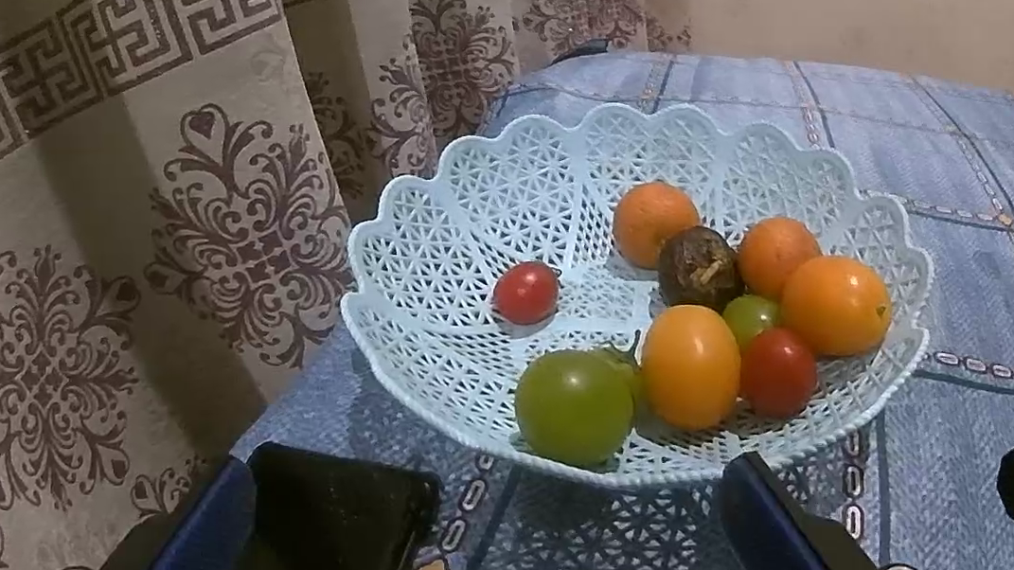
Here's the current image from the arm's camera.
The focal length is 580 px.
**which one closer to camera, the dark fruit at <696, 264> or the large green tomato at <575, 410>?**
large green tomato

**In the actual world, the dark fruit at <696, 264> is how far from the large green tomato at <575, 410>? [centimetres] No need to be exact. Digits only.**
9

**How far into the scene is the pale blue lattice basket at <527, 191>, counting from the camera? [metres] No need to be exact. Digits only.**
0.28

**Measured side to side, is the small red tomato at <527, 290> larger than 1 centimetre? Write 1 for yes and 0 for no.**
1

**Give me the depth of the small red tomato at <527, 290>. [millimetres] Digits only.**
236

